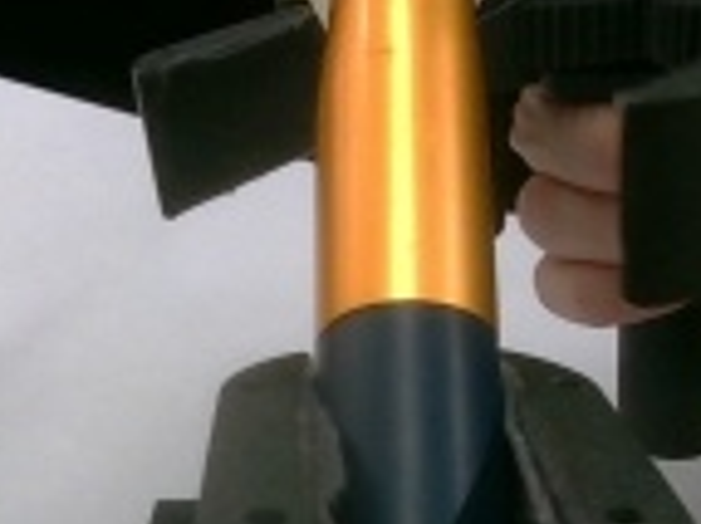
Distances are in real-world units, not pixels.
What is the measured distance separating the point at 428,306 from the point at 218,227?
0.40m

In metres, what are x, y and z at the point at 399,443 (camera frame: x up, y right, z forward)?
(-0.014, 0.004, 0.080)

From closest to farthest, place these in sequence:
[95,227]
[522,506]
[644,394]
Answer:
[522,506], [644,394], [95,227]

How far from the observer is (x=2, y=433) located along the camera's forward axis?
1.012 feet

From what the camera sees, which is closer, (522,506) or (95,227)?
(522,506)

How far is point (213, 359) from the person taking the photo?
374mm

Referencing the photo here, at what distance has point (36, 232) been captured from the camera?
0.44 m

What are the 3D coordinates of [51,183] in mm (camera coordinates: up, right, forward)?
(35, -137, 487)

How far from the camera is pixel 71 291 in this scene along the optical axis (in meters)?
0.40

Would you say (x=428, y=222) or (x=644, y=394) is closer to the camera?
(x=428, y=222)

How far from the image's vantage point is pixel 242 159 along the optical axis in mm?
177

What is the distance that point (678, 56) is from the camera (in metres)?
0.20

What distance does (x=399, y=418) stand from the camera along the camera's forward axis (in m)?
0.08

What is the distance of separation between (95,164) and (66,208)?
5.9 cm

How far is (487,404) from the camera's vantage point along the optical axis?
0.08 meters

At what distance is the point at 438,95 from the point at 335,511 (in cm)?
4.0

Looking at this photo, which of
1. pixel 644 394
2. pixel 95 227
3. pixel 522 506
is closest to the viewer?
pixel 522 506

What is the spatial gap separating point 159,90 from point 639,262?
0.08 meters

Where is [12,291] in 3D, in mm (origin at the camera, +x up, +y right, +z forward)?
(-11, -126, 391)

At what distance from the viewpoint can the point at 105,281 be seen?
41.1 cm

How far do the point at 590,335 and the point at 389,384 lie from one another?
1.250ft

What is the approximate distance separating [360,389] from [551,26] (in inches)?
5.36

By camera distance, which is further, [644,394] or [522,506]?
[644,394]
